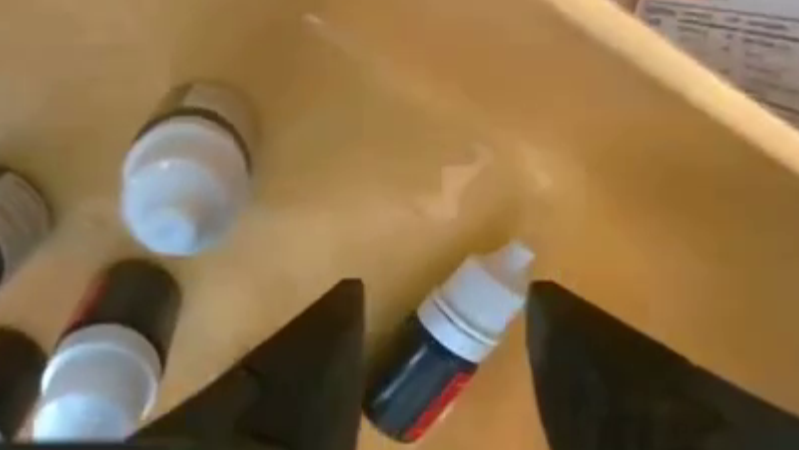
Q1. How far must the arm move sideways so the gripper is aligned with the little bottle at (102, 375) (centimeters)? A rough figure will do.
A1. 5 cm left

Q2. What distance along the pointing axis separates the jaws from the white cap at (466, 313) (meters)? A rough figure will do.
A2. 0.02 m

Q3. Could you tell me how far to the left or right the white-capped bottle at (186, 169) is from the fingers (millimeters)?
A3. 37 mm left

